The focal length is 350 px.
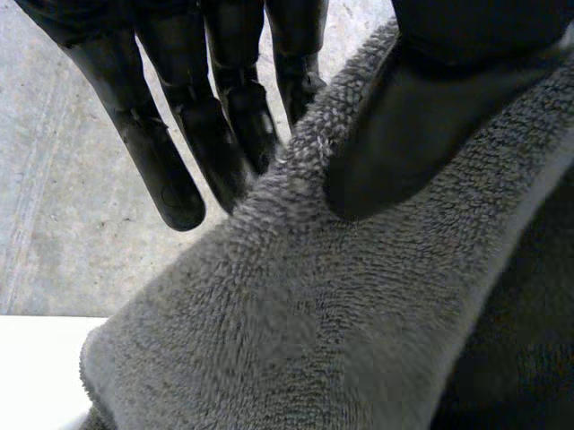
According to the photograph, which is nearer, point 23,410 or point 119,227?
point 23,410

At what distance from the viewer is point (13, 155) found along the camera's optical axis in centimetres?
49.4

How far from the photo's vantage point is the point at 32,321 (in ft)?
1.616

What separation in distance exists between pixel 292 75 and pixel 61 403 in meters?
0.347

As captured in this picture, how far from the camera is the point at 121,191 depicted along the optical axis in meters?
0.585

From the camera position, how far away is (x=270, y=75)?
2.491ft

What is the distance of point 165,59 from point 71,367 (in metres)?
0.392

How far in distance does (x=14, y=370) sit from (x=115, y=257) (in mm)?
251

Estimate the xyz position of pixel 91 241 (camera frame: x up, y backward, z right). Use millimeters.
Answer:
(-38, -562, -314)

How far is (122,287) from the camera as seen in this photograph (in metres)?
0.595

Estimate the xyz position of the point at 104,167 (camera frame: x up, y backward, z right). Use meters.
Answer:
(0.083, -0.567, -0.297)

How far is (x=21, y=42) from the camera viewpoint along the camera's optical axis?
1.616 feet

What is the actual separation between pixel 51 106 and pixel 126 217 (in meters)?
0.198

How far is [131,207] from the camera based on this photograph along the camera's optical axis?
1.958 ft

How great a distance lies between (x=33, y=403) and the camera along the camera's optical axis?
0.995 feet

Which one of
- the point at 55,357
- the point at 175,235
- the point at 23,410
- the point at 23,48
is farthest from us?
the point at 175,235

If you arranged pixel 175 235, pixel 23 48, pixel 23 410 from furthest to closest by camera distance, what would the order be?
pixel 175 235, pixel 23 48, pixel 23 410

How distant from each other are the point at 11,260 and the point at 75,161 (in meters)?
0.168

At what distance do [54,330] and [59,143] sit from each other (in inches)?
10.69

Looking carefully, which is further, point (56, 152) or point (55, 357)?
point (56, 152)

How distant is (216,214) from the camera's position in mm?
698

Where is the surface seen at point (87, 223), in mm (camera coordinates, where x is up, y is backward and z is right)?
(-9, -556, -319)
